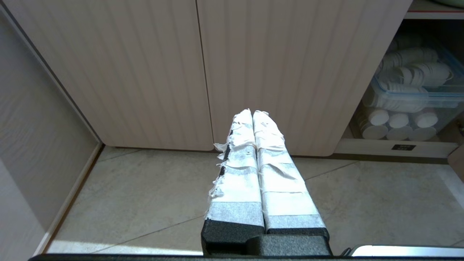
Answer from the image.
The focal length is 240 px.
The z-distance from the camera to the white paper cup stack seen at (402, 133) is 82.4 cm.
